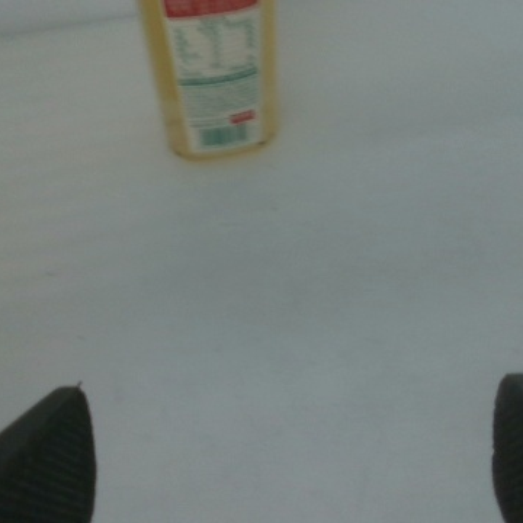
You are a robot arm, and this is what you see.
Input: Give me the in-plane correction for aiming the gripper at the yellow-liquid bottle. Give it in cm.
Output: In the plane normal to the approach direction, the tool must move to align with the yellow-liquid bottle by 2.9 centimeters left and 5.7 centimeters up.
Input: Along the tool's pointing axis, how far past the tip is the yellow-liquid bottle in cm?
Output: The axial distance from the jaws to the yellow-liquid bottle is 19.0 centimeters.
